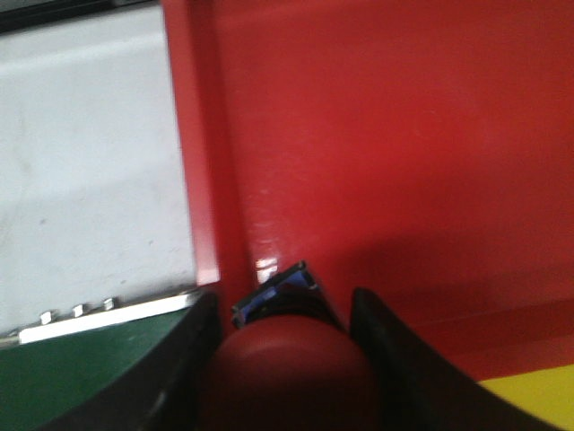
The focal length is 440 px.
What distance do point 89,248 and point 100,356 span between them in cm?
7.7

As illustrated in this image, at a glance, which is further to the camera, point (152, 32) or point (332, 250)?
point (152, 32)

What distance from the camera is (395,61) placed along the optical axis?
25.5 centimetres

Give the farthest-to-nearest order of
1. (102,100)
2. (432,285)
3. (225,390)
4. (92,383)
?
(102,100) > (432,285) > (92,383) > (225,390)

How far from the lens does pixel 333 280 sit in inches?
9.63

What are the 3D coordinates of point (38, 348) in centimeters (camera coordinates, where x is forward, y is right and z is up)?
(20.7, -11.4, -6.7)

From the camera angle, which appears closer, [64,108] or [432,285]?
[432,285]

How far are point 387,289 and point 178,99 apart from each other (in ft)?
0.497

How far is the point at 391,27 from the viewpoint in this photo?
10.13 inches

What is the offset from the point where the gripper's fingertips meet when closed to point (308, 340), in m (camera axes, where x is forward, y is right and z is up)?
(-0.035, 0.001, 0.007)

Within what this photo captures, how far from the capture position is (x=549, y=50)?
25.1cm

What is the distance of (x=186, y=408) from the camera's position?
7.6cm

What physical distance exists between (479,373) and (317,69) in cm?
17.9

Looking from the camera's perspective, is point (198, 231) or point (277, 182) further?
point (277, 182)

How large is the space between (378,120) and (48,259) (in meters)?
0.207

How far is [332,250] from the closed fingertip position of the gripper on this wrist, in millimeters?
133

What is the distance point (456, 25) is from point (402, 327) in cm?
22.0

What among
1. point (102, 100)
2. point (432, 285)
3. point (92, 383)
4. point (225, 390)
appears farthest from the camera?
point (102, 100)

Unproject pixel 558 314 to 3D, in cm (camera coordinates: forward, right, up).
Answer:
(22.5, 13.9, -5.5)

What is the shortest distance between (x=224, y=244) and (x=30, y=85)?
0.159 metres

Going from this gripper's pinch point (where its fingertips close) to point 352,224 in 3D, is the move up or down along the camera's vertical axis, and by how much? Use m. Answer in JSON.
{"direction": "up", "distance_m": 0.021}

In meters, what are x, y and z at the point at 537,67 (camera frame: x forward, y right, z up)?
(0.250, 0.143, 0.077)

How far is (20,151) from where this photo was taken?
0.266m

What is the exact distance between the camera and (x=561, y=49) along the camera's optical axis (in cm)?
25.1

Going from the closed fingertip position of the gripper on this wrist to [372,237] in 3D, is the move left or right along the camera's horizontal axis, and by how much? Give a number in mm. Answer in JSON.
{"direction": "right", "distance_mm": 46}

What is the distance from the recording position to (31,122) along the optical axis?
0.877 ft

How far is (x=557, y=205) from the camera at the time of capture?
0.796 feet
